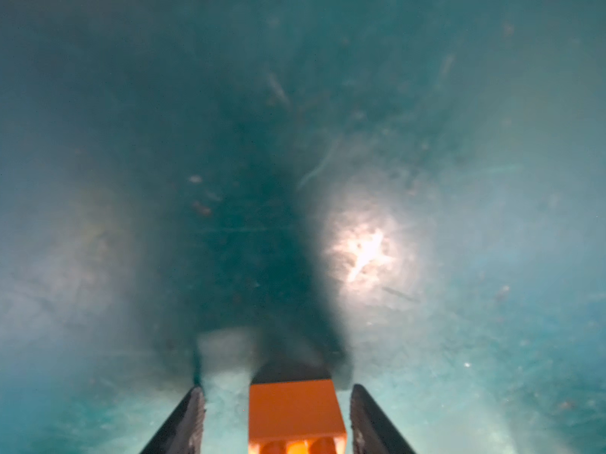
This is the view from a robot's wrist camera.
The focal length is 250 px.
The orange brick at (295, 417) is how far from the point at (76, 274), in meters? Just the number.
0.079
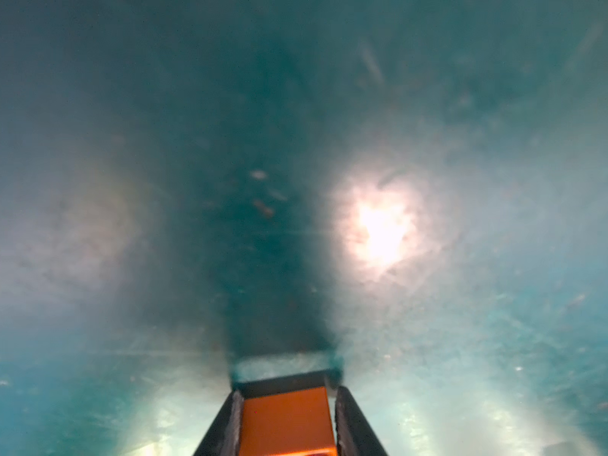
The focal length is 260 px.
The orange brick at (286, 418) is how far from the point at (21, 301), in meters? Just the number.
0.086
